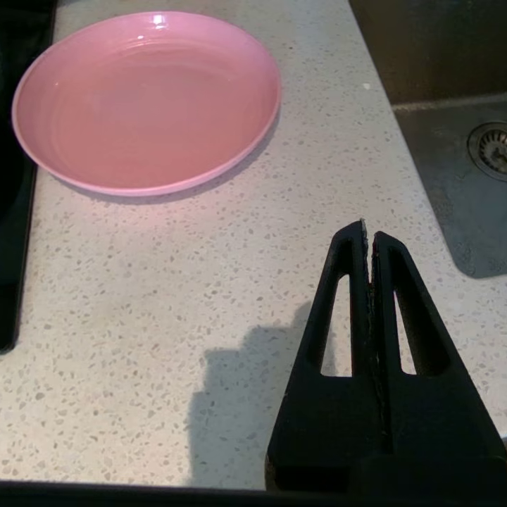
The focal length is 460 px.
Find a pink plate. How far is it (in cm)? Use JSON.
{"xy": [148, 99], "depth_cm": 37.6}
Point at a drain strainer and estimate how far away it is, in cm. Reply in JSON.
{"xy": [502, 145], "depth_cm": 68.7}
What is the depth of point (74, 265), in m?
0.30
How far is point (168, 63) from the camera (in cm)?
39.9
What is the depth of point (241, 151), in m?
0.33
